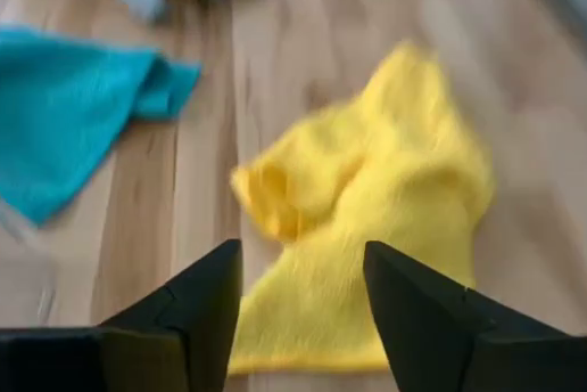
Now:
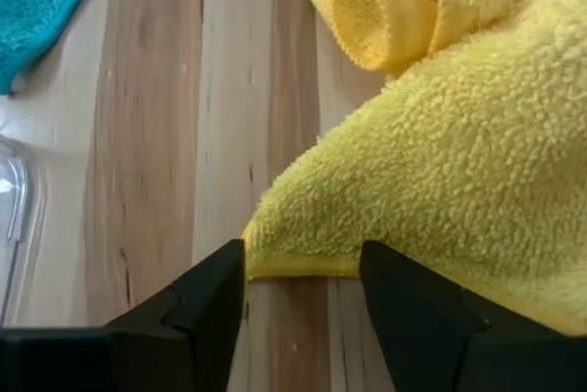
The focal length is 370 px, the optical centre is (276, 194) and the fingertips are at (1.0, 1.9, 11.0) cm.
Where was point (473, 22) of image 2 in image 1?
[313, 219]
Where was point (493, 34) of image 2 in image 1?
[324, 227]
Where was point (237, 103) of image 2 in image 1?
[195, 241]
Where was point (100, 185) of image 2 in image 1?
[104, 285]
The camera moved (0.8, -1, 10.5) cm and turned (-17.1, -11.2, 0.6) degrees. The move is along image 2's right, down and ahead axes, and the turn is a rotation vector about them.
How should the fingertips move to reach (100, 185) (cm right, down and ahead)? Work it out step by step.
Match in image 1: (104, 285)
Lens distortion: small
Without the rotation = (104, 285) rotated by (17.1, 11.2, -0.6) degrees = (190, 172)
Parallax in x = 190 − 100 = 90 px
Pixels from centre = 190 − 276 = -86 px
Depth = (focal length × move right − pixels from centre × move ahead) / parallax = (370 × 0.8 − (-86) × 10.5) / 90 = (296 − (-903)) / 90 = 1199 / 90 = 13.3 cm
Right of the camera = (x − centre x) × depth / focal length = (100 − 276) × 13.3 / 370 = -6.3 cm
Down from the camera = (y − centre y) × depth / focal length = (185 − 194) × 13.3 / 370 = -0.3 cm
Offset = (right, down, depth) − fingertips = (-6.3, -0.3, 13.3) − (1.0, 1.9, 11.0) = (-7.3, -2.2, 2.3) cm
Between the fingers? no
